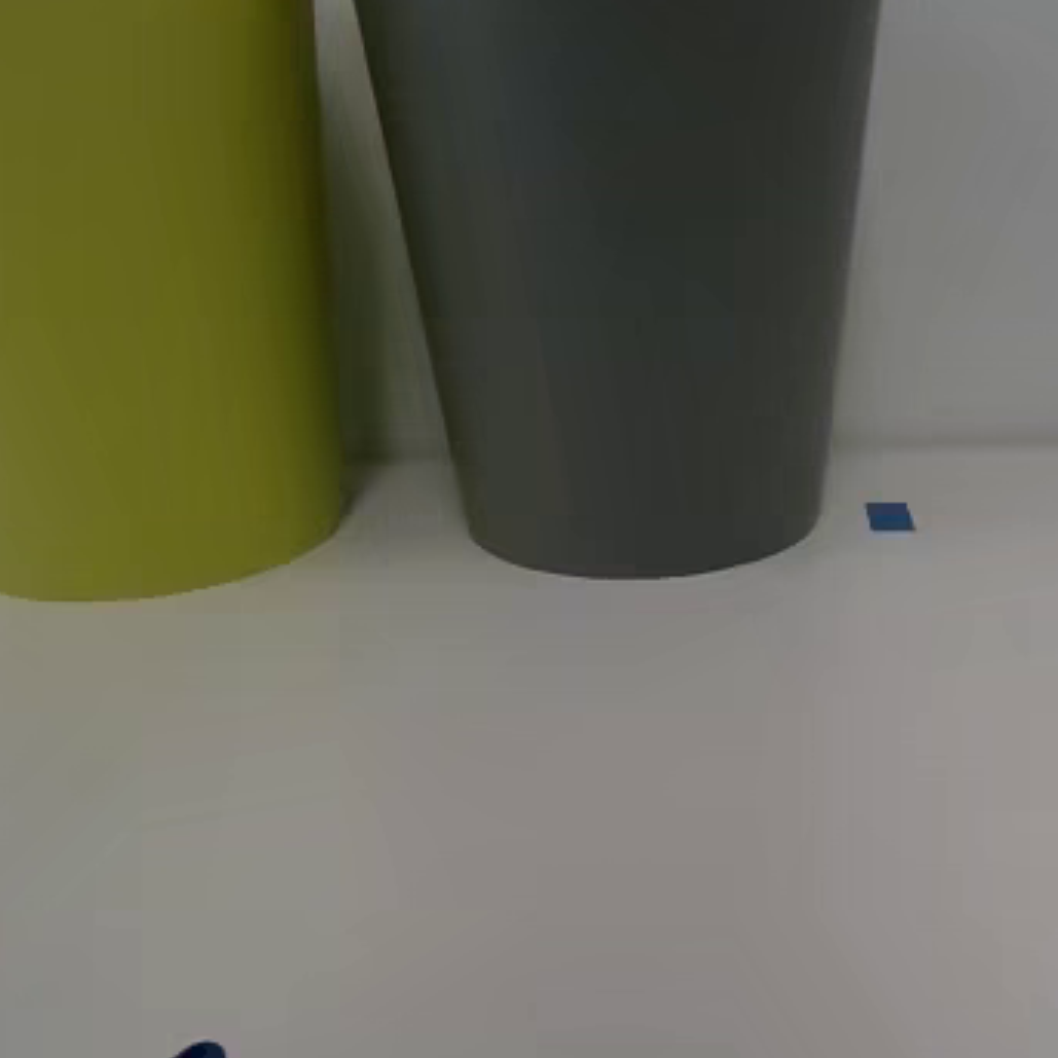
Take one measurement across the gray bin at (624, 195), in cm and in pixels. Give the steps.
Real size ≈ 16.5 cm
Edges: (405, 231), (849, 231)
Apparent size = 849 - 405 = 444 px
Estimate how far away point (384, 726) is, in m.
0.377
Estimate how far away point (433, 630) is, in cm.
44.0
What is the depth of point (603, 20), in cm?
37.0
